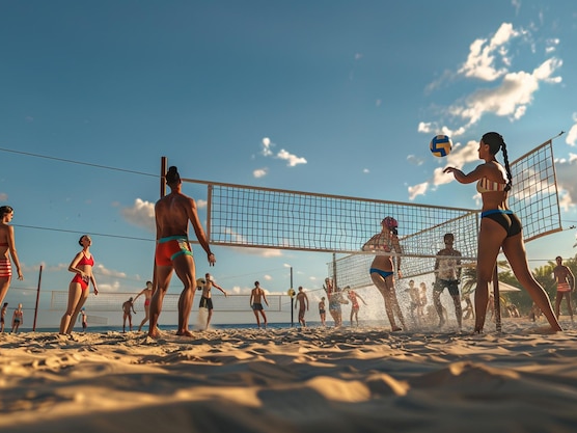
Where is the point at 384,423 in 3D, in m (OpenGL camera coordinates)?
(0.26, -0.56, -1.17)

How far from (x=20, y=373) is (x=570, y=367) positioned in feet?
7.74

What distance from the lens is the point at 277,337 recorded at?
459cm

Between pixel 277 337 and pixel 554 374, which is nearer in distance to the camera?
pixel 554 374

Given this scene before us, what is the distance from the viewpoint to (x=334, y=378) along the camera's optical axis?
5.63 ft

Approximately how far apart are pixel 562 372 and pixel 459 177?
3410 millimetres

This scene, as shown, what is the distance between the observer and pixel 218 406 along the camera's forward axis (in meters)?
1.28

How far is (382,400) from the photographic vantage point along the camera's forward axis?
4.64 ft

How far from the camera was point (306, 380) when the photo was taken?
1688mm

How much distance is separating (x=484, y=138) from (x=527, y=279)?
1674 mm

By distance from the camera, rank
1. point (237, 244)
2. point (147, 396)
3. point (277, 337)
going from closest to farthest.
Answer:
point (147, 396) < point (277, 337) < point (237, 244)

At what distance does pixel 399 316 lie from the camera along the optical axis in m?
6.72

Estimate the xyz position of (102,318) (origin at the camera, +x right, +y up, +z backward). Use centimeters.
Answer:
(-1549, -848, -3636)

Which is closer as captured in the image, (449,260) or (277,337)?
(277,337)

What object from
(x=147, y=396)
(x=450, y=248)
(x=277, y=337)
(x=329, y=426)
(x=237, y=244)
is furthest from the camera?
(x=450, y=248)

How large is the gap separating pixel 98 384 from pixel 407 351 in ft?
5.99

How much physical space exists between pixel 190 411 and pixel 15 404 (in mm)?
609

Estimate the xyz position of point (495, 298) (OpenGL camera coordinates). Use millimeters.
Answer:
(2935, -1164, -6040)

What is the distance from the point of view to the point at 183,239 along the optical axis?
194 inches

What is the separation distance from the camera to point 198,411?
1244mm

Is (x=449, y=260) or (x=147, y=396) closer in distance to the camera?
(x=147, y=396)

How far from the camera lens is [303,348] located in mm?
2959

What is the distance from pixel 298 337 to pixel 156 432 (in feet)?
11.7
